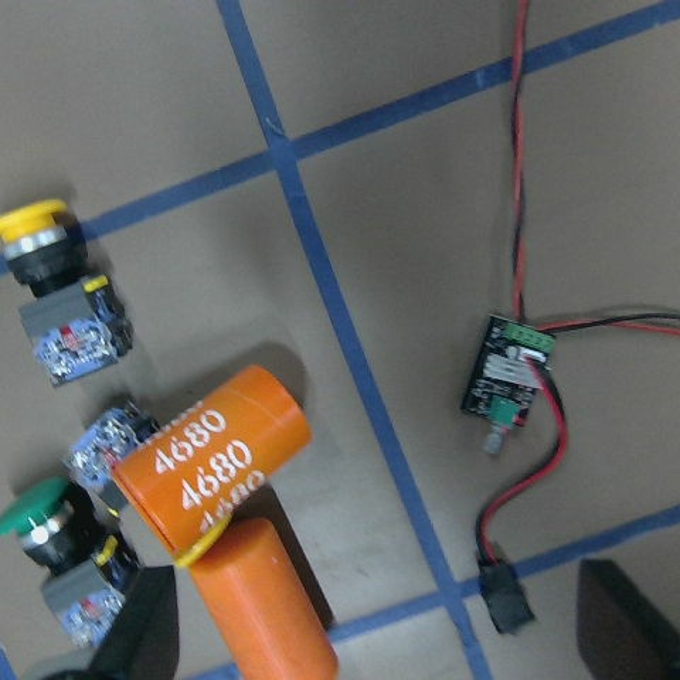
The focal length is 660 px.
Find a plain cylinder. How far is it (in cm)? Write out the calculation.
Location: (267, 609)
Edges: (221, 633), (305, 591)
Span in pixels = sqrt((305 - 221)^2 + (633 - 591)^2) = 94 px
Real span ≈ 4.4 cm
Distance = focal length * real span / span in pixels = 660 * 4.4 / 94 = 30.9 cm
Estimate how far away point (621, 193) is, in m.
0.314
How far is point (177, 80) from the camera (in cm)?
30.4
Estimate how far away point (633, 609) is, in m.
0.121
